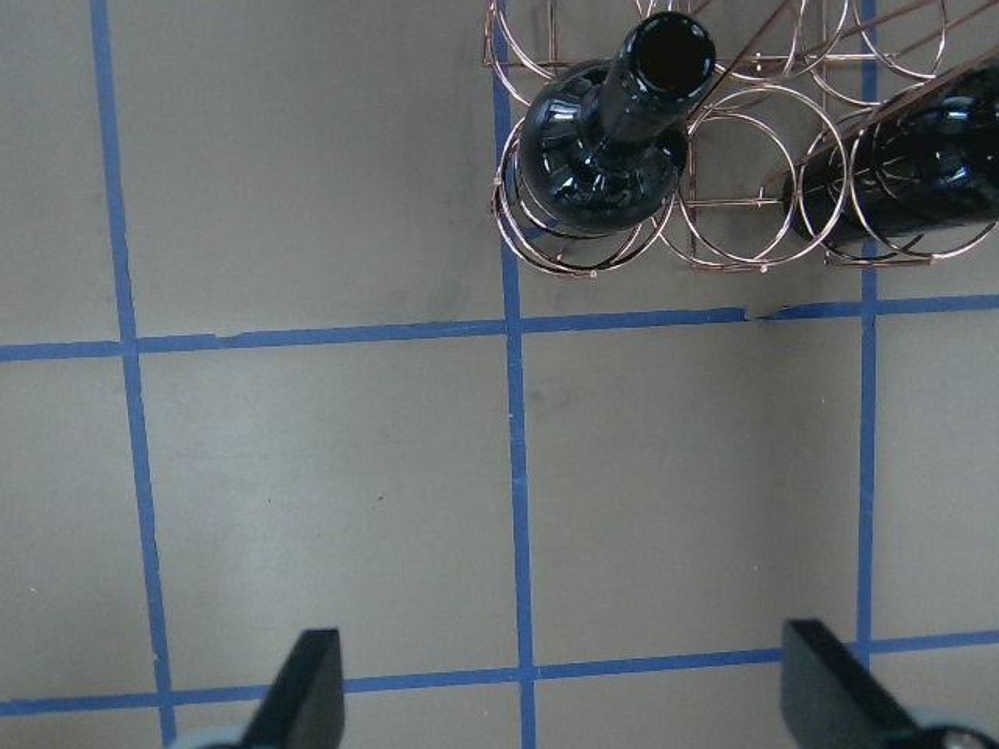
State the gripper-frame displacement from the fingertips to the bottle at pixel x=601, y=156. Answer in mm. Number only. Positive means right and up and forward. (26, 131, 130)
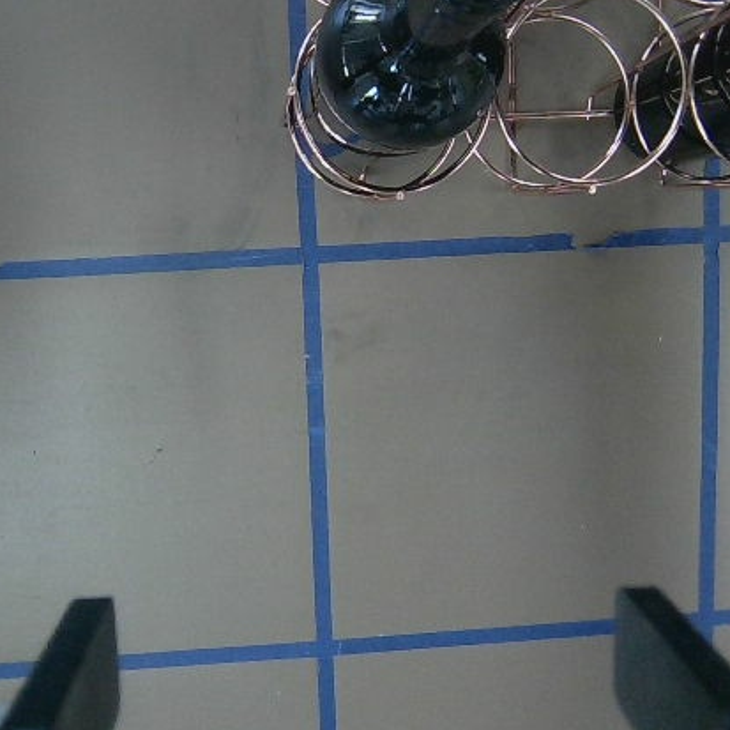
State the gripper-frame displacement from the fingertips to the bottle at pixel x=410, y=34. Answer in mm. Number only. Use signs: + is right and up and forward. (24, 138, 119)
